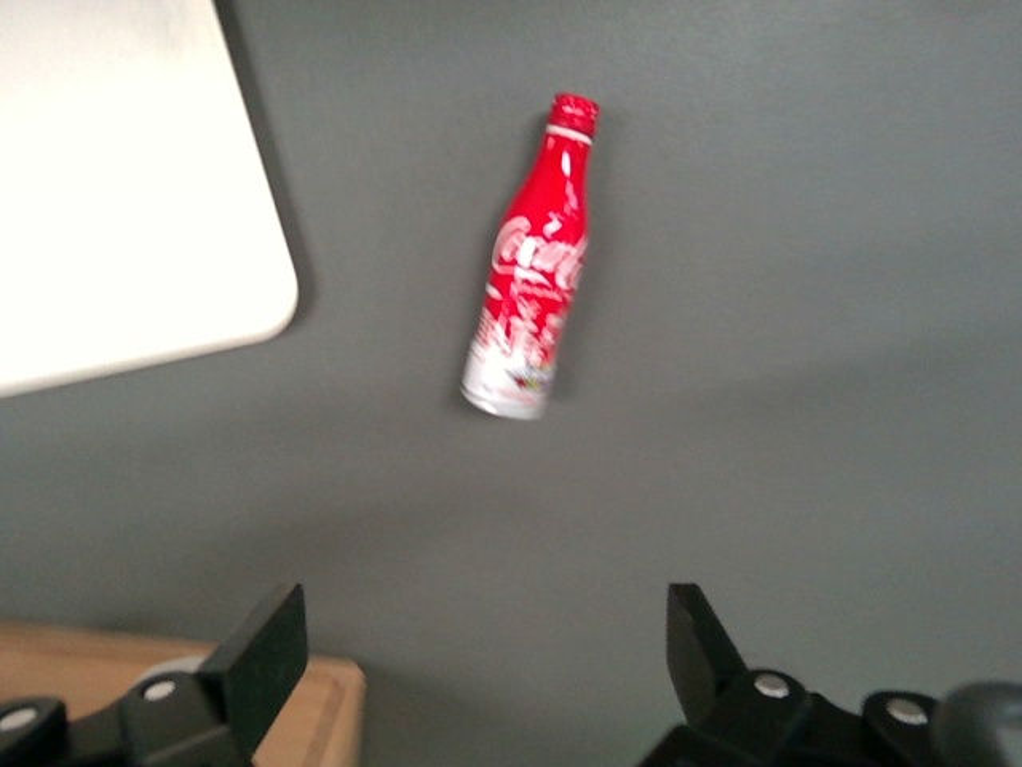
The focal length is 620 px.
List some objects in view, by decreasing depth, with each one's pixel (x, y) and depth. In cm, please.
- brown wooden box: [320, 726]; 41.7 cm
- white rectangular board: [141, 226]; 37.8 cm
- red Coca-Cola bottle: [538, 254]; 34.8 cm

